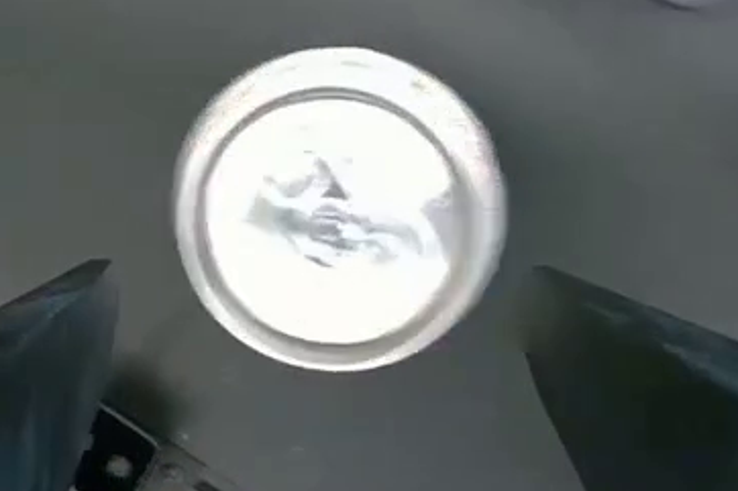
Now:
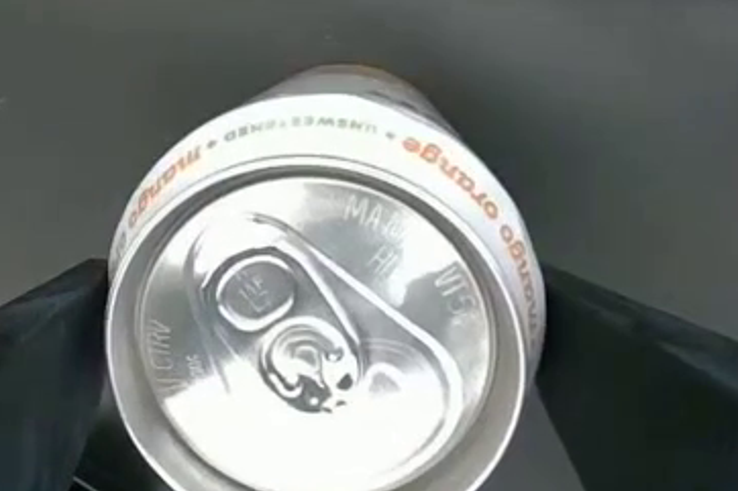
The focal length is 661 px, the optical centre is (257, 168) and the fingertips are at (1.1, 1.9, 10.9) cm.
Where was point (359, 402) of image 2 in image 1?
[365, 263]
